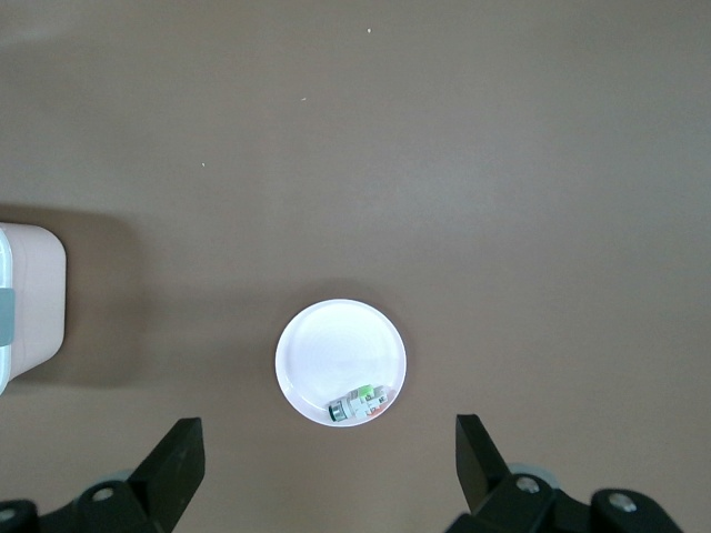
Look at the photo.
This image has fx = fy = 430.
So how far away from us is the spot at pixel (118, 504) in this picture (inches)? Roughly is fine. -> About 4 inches from the camera.
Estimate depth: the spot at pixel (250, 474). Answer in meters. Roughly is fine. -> About 0.64 meters.
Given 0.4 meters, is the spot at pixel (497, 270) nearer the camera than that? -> No.
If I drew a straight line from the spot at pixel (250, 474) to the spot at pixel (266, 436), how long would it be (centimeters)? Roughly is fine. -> ~6 centimeters
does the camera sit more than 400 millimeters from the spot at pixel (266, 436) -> Yes.
